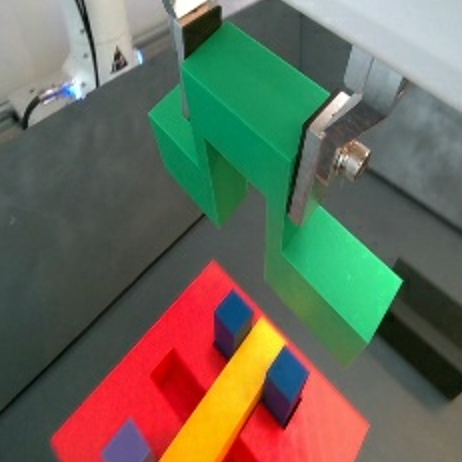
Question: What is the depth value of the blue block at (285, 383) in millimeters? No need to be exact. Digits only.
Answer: 287

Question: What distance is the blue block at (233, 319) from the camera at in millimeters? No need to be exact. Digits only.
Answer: 318

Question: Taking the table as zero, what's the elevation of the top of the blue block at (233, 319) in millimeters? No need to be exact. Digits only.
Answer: 109

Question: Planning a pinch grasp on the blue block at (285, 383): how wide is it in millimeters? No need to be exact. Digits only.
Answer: 31

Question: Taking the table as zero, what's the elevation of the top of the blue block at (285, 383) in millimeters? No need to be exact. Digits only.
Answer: 109

